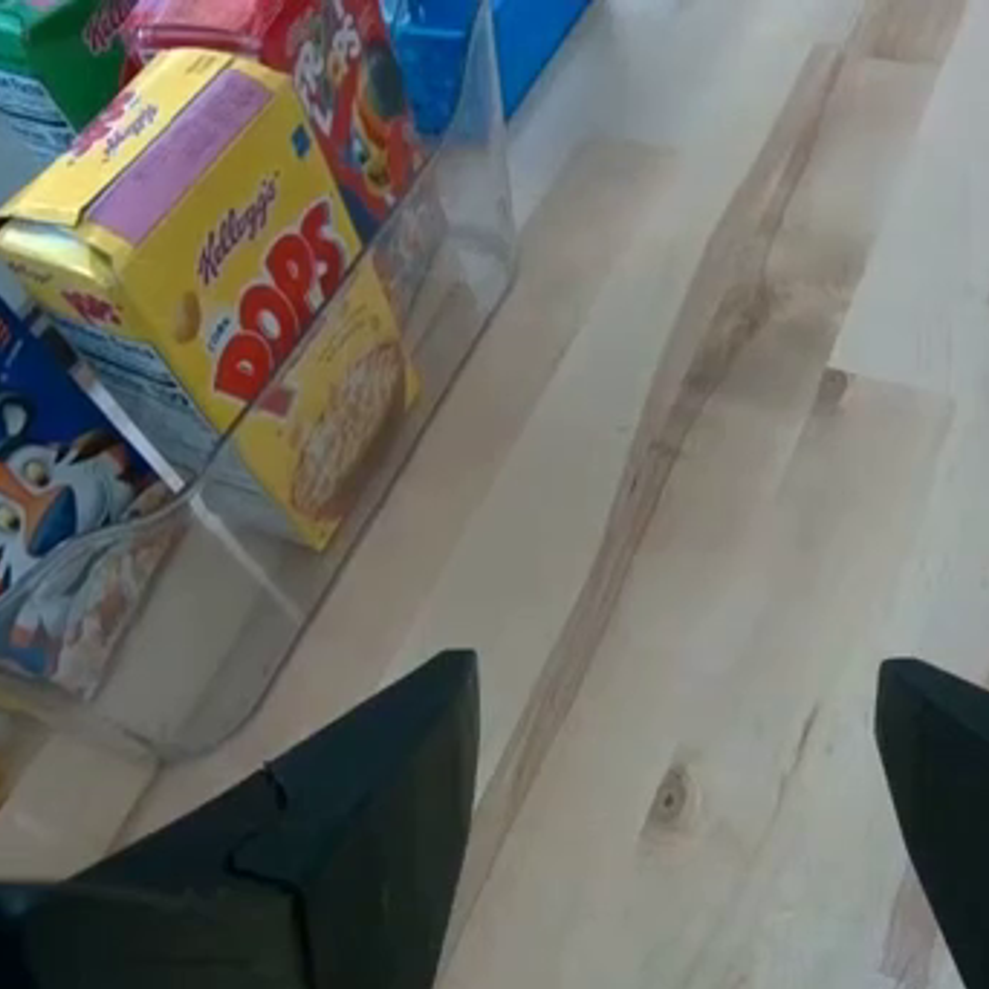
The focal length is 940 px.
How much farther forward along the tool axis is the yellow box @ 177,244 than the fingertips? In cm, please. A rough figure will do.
about 12 centimeters
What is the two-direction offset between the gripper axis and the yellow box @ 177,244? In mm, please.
105 millimeters to the left and 44 millimeters up
